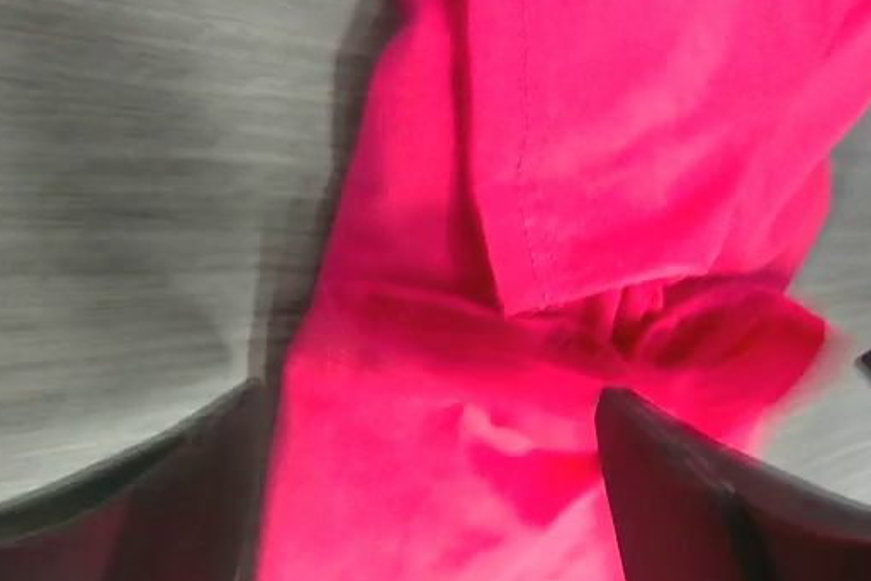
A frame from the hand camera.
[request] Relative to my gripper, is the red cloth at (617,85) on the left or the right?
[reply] Should be right.
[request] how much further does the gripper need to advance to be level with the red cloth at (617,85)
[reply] Approx. 57 millimeters.
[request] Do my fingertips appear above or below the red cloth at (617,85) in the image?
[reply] In the image, the fingertips are below the red cloth at (617,85).
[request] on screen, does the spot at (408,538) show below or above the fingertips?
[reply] In the frame, the spot at (408,538) is below the fingertips.
